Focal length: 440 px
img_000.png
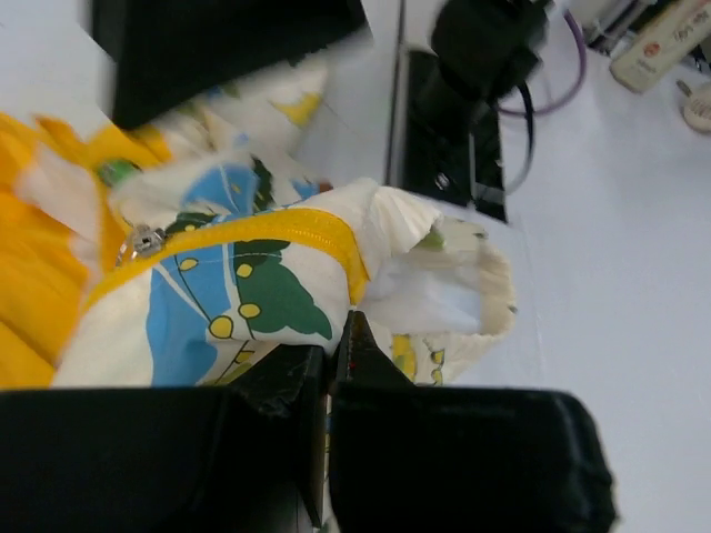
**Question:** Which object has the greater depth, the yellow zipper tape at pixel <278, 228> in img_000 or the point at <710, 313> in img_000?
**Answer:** The point at <710, 313> in img_000

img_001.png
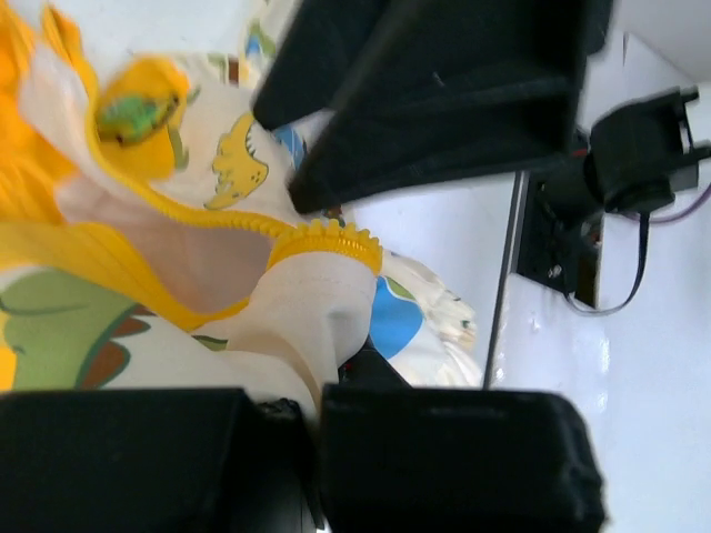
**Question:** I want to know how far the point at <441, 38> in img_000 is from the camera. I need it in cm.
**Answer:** Roughly 35.9 centimeters

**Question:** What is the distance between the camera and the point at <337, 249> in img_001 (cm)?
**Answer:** Roughly 10.9 centimeters

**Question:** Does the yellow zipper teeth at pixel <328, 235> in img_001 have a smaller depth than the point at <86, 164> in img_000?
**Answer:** Yep

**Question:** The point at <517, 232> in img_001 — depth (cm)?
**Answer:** Roughly 44.7 centimeters

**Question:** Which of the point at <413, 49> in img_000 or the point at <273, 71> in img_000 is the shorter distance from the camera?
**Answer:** The point at <273, 71> in img_000

